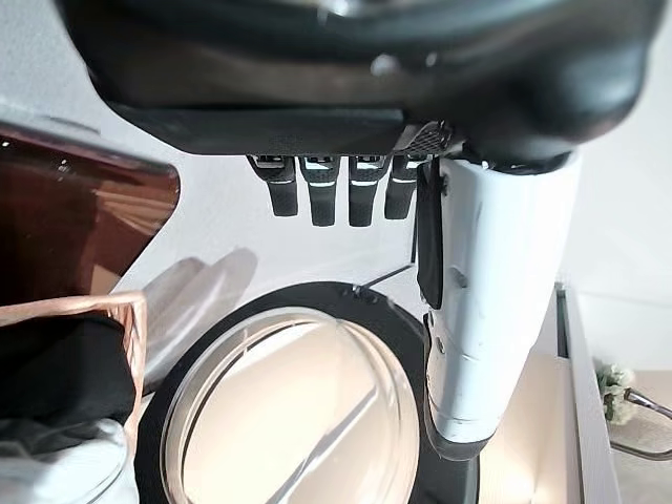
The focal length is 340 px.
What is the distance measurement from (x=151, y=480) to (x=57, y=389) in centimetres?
18.9

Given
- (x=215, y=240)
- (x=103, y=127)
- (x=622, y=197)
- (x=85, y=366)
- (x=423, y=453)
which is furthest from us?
(x=622, y=197)

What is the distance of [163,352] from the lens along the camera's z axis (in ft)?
2.308

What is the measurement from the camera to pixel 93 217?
0.967 ft

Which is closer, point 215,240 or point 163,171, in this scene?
point 163,171

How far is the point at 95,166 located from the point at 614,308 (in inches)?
57.72

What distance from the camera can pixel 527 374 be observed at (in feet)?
2.469

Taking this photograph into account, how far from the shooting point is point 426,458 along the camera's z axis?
32.7 centimetres

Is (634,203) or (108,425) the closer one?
(108,425)

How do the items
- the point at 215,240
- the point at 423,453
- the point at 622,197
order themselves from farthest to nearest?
1. the point at 622,197
2. the point at 215,240
3. the point at 423,453

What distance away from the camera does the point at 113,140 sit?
1.823ft

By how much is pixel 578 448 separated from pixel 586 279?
0.839 meters

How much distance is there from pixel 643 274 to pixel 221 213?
51.47 inches

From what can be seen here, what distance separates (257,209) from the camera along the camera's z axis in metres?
0.830

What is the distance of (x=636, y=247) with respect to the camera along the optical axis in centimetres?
106.7

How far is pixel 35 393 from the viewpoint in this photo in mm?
203

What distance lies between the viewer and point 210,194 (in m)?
0.721

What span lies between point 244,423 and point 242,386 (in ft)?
0.161

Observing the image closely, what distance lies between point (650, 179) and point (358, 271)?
3.129 feet

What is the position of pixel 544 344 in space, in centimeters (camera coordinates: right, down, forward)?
(52.5, 25.4, 87.5)

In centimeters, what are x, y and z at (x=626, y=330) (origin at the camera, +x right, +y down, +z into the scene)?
(97.9, 28.5, 115.3)

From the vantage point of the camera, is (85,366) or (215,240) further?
(215,240)

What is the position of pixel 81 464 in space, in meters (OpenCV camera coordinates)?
(-0.172, 0.142, 0.219)
